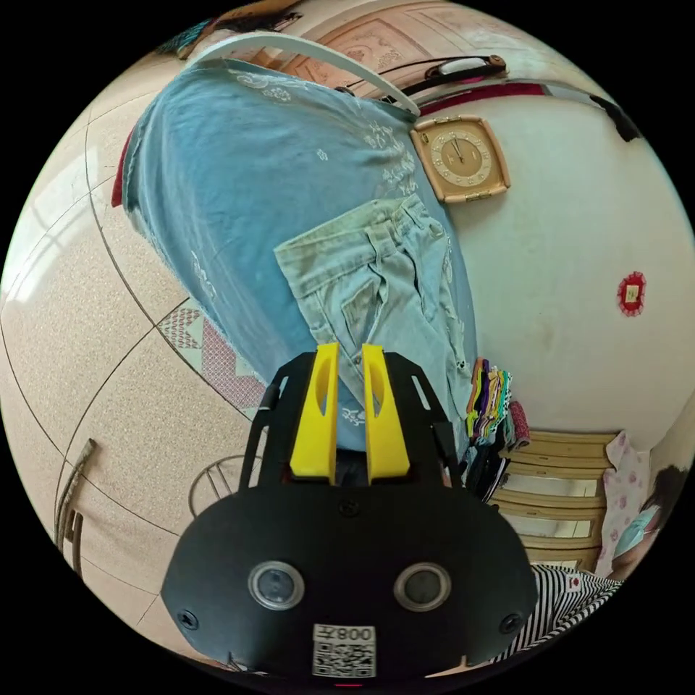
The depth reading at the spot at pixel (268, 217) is 183 millimetres.
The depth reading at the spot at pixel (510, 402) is 1291 millimetres.
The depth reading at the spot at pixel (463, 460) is 1085 millimetres.
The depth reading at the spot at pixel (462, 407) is 844 millimetres.
